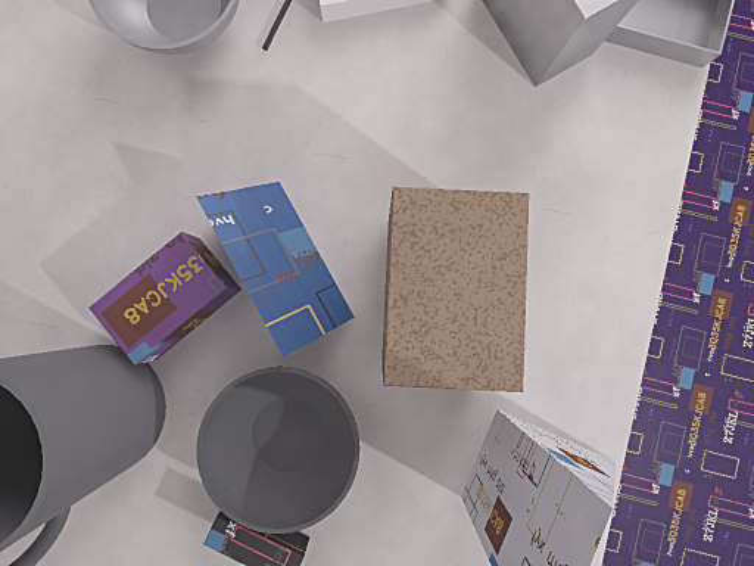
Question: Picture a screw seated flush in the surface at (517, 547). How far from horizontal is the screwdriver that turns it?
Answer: 0°

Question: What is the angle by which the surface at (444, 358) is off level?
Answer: 0°

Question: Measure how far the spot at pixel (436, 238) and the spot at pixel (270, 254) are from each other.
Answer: 113 millimetres

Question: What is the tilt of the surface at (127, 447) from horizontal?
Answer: 90°

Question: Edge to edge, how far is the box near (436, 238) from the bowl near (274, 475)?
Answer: 29 millimetres

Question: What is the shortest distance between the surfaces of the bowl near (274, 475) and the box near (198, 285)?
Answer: 47 millimetres

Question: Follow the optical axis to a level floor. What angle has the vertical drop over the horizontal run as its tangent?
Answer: 87°

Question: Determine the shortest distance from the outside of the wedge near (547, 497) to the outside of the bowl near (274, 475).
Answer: 74 millimetres

